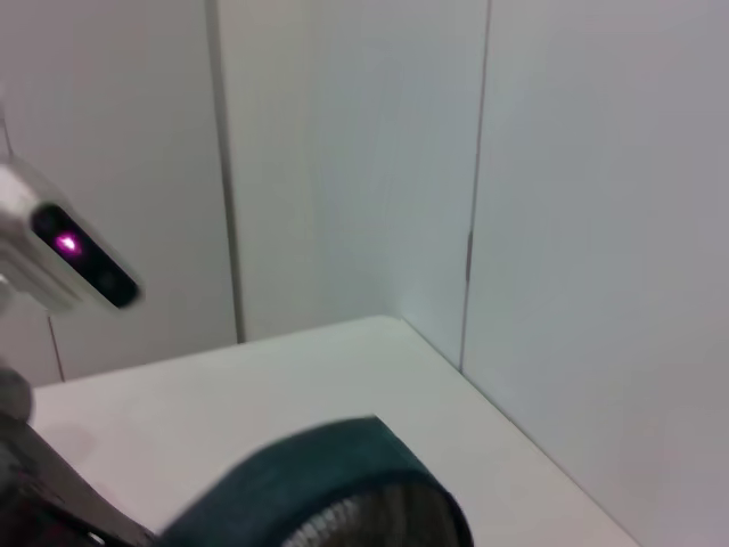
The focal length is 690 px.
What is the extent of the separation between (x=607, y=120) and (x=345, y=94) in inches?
15.93

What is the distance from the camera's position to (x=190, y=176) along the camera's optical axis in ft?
4.56

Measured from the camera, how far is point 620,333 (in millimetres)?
474

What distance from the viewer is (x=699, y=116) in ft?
1.26

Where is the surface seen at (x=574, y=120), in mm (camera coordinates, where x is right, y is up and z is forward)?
(136, 105, 468)

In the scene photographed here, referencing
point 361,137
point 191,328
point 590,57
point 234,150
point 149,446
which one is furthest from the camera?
point 191,328

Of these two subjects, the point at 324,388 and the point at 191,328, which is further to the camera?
the point at 191,328

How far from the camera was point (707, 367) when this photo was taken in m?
0.42

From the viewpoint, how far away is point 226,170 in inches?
54.68

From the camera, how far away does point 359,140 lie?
780 millimetres

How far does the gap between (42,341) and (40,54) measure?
58.8 cm

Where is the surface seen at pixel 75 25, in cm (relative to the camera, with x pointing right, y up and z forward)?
(-51.7, 43.7, 121.6)

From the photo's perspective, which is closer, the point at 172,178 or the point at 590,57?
the point at 590,57

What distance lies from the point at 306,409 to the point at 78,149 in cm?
90.7

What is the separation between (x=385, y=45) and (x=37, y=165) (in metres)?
0.90

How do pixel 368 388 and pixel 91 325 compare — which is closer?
pixel 368 388

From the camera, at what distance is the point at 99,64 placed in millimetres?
1255

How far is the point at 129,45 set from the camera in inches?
49.26

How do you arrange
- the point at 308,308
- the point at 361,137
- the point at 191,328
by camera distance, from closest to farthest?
the point at 361,137, the point at 308,308, the point at 191,328

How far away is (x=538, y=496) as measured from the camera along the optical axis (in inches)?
21.40

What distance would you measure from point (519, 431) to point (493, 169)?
0.756 feet

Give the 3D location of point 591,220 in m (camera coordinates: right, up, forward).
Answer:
(0.150, 0.038, 0.474)

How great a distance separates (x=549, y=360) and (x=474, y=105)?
215mm
